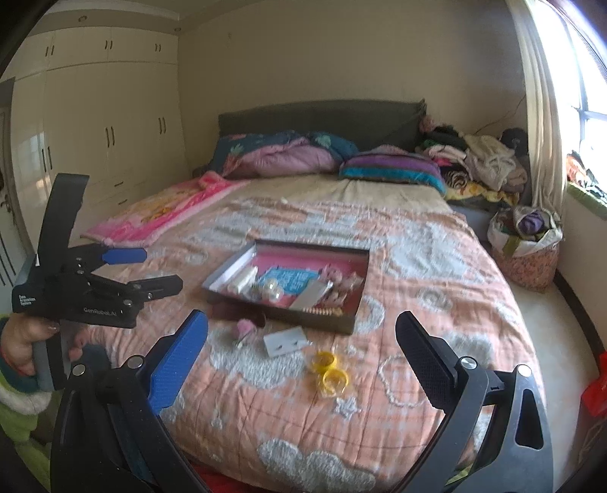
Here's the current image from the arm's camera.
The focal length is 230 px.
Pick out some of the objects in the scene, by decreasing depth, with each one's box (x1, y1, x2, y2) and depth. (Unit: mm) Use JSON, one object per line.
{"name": "pink blanket", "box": [82, 171, 249, 247], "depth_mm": 895}
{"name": "shallow rectangular box", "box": [202, 239, 369, 334], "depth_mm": 601}
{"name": "blue card", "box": [258, 266, 319, 295], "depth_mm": 484}
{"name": "pink hair accessory", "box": [319, 264, 343, 285], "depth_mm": 447}
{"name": "pink hair accessory", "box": [338, 272, 363, 293], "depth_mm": 406}
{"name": "pink hair accessory", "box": [321, 290, 348, 308], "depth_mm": 385}
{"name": "pink hair accessory", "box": [233, 319, 256, 341], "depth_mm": 349}
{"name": "yellow ring", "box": [311, 351, 337, 375], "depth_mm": 311}
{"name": "yellow ring", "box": [321, 368, 349, 396], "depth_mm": 285}
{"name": "pink blanket", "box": [92, 198, 542, 493], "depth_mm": 242}

